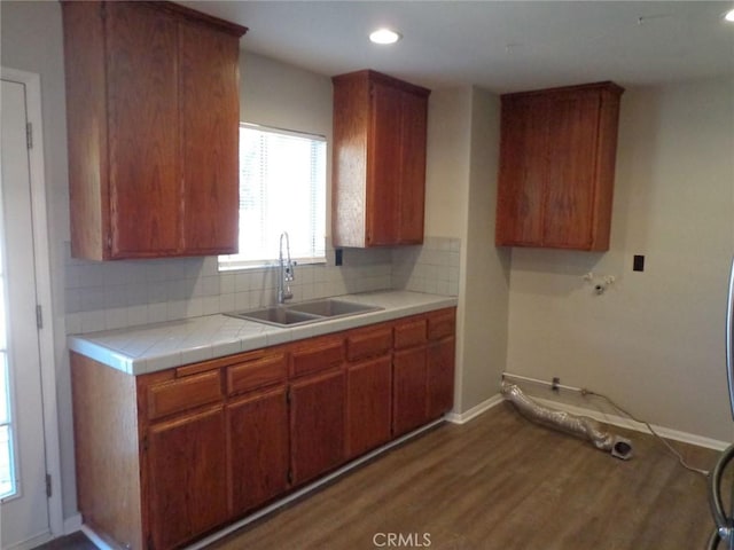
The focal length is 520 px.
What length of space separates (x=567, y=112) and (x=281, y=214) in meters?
2.14

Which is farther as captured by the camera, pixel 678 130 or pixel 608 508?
pixel 678 130

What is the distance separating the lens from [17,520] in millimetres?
2316

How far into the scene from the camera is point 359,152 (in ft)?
11.4

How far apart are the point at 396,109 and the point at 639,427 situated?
2.88m

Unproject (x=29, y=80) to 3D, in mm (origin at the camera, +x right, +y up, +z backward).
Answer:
(-1440, 829, -2217)

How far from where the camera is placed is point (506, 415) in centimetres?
405

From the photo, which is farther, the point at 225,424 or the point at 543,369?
the point at 543,369

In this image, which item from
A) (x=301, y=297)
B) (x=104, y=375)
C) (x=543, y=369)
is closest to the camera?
(x=104, y=375)

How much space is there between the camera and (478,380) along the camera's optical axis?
4.08 meters

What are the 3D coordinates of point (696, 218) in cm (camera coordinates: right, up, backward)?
(220, 38, -347)

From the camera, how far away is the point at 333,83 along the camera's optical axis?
3.55 metres

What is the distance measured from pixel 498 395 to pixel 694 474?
150 centimetres

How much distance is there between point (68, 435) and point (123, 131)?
4.72ft

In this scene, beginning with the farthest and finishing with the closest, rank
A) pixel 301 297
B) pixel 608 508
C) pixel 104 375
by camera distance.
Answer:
pixel 301 297 → pixel 608 508 → pixel 104 375

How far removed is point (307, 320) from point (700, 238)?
265 centimetres

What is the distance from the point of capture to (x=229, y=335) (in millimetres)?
2490

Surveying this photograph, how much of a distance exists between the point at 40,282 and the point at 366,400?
1.82 meters

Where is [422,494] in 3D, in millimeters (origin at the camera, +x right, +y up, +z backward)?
(307, -1211, -2867)

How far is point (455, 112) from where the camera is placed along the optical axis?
377 centimetres

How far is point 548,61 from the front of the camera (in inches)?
120

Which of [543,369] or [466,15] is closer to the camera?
[466,15]

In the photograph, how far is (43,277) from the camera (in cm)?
232
